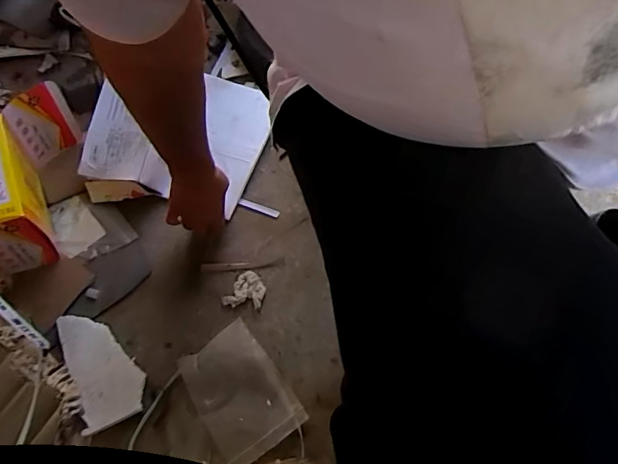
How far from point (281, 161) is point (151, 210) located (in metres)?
0.23

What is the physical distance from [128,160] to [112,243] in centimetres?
13.7

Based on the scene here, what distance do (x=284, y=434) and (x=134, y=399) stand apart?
0.21 metres

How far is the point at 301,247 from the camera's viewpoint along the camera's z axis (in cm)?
74.2

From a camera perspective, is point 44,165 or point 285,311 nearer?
point 285,311

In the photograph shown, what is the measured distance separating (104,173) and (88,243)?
116 mm

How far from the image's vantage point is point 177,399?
63.8 centimetres

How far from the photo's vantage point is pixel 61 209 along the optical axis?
780 millimetres

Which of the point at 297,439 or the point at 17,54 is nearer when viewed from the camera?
the point at 297,439

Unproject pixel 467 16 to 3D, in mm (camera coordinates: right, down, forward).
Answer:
(48, -66, 142)

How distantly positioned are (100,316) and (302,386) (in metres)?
0.31

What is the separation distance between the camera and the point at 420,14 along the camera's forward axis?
0.14 meters

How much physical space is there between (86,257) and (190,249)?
0.16 m

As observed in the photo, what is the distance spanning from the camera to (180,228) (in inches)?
29.45

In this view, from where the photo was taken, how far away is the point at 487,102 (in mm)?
166

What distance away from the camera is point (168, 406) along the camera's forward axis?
63.3 cm

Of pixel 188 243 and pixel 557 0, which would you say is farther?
pixel 188 243

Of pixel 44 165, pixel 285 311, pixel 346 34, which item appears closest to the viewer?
pixel 346 34

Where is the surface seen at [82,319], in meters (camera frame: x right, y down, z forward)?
(-0.331, 0.128, 0.683)

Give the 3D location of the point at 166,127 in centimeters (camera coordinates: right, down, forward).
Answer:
(-14.5, -10.6, 47.7)

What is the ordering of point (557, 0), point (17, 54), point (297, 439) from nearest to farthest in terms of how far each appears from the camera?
point (557, 0) → point (297, 439) → point (17, 54)

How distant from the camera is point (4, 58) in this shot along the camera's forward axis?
953 mm

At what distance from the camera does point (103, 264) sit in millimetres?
728
